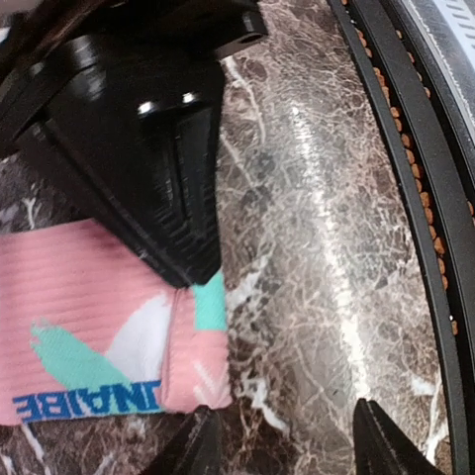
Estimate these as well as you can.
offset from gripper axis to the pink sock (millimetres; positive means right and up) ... [-84, 7]
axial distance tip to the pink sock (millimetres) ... 30
